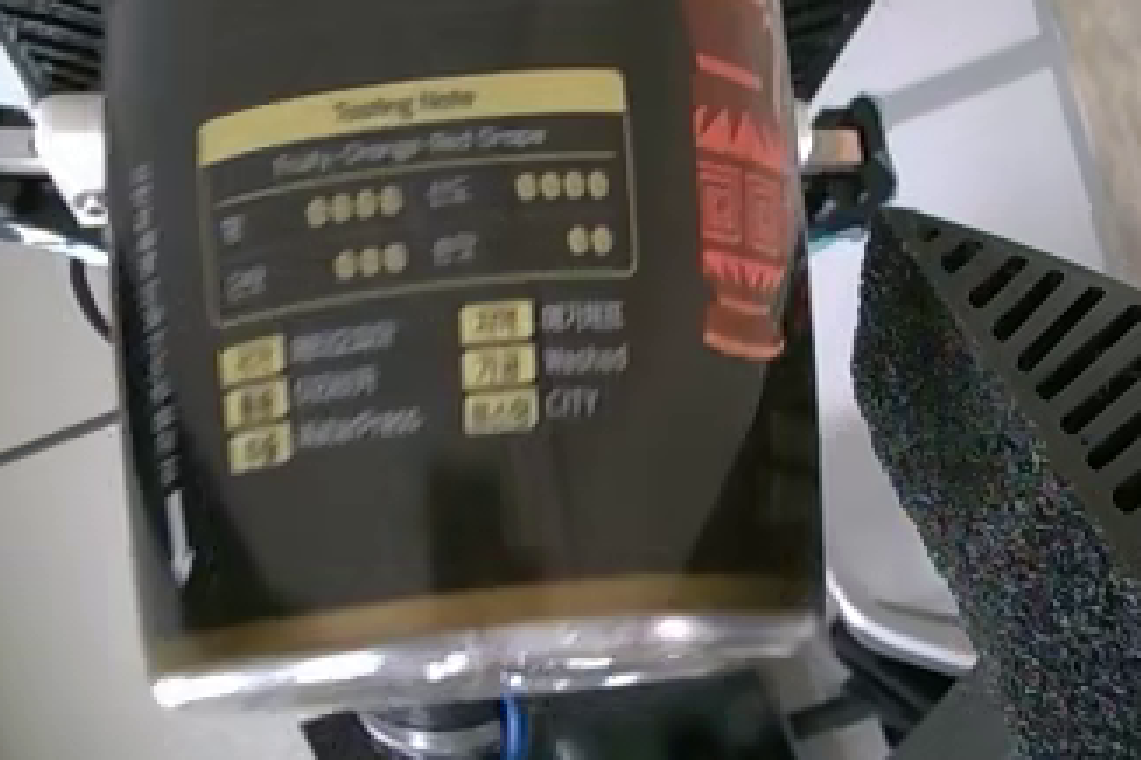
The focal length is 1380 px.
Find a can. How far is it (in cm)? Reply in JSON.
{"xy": [467, 285], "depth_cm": 10.4}
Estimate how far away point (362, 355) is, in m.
0.10
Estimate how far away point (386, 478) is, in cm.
10.1
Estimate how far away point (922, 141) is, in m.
2.70
